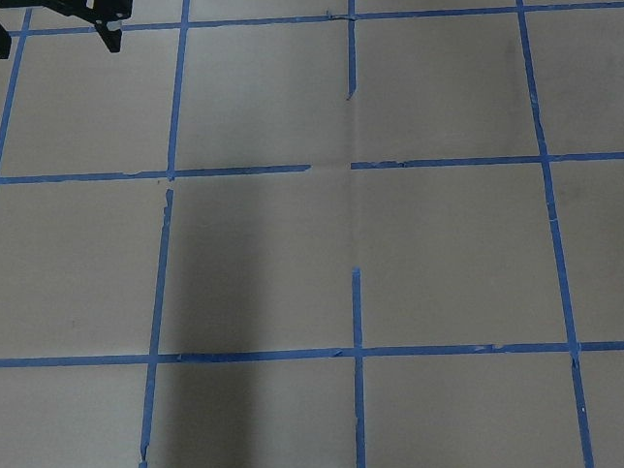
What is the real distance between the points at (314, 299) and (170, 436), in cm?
22.2
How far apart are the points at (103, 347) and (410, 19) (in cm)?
60.2
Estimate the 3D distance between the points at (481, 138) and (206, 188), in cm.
36.5
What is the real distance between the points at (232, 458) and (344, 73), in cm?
51.3
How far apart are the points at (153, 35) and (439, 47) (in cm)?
41.5
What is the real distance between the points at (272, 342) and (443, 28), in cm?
49.3
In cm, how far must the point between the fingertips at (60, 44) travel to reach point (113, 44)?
5.1
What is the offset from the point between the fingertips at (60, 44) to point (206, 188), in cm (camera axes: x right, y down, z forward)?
5.6, 12.4, 32.4
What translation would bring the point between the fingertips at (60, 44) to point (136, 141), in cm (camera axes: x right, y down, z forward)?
-4.6, 6.2, 36.0
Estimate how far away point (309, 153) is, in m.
0.896
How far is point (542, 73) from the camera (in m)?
0.928
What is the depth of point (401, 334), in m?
0.793
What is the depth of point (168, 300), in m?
0.827
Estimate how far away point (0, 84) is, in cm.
97.0
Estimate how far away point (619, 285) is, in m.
0.801
